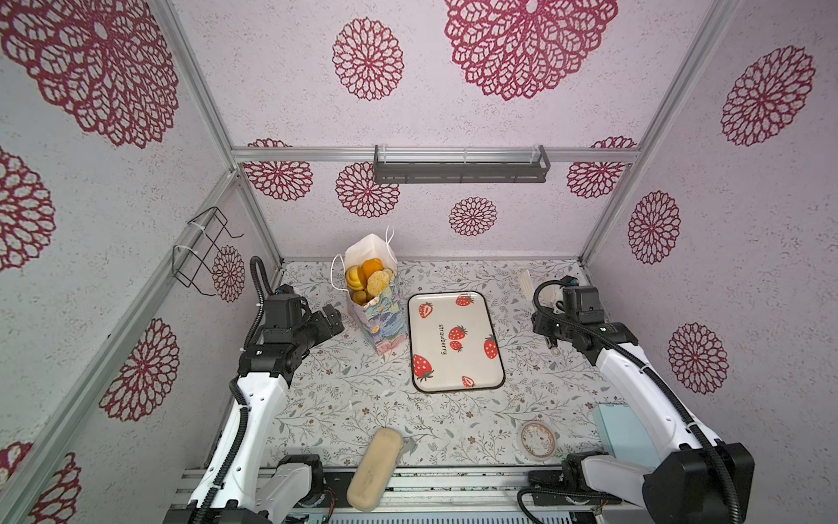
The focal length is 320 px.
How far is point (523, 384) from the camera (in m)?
0.931
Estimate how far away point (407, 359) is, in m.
0.976
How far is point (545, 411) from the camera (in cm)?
88.0
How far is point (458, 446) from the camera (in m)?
0.824
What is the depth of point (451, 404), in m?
0.891
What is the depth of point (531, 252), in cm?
128.3
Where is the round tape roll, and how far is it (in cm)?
(537, 441), 83.2 cm
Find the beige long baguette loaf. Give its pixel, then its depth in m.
(382, 449), 0.792 m
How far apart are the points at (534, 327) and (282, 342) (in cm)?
55.5
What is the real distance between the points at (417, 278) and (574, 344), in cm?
67.1
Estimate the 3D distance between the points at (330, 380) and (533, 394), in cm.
57.6
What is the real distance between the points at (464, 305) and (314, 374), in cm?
52.5
